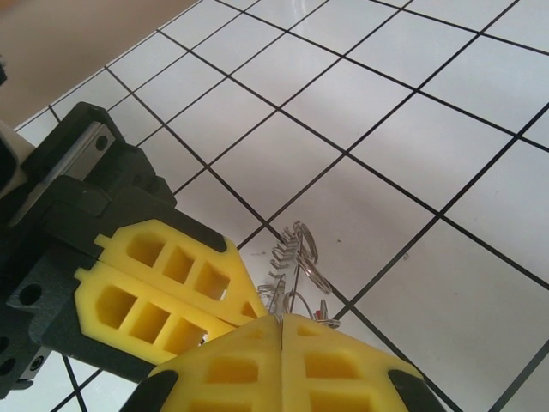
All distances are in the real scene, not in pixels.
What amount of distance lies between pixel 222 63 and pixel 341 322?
1.161 ft

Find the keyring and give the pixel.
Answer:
(304,251)

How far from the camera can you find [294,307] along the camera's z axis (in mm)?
255

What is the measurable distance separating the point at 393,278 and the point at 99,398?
242 millimetres

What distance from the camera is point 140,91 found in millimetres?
455

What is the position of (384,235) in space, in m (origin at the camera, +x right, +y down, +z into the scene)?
(0.087, 0.020, 0.266)

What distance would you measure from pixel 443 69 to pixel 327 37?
14.5 centimetres

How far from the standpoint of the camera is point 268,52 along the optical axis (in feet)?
1.396

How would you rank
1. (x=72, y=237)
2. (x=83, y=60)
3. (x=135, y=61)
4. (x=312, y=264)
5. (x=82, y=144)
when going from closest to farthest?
(x=72, y=237) < (x=82, y=144) < (x=312, y=264) < (x=135, y=61) < (x=83, y=60)

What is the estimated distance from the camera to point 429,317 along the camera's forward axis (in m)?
0.229

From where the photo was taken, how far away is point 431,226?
260 mm

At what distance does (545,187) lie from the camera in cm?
25.3

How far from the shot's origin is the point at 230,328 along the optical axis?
0.107 m

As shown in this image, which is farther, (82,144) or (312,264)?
(312,264)

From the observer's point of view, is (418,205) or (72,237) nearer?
(72,237)

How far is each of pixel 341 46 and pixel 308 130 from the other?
13.1 centimetres

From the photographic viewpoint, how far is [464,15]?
1.211 feet

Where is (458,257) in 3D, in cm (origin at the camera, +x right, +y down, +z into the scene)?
(13.3, 3.4, 24.4)
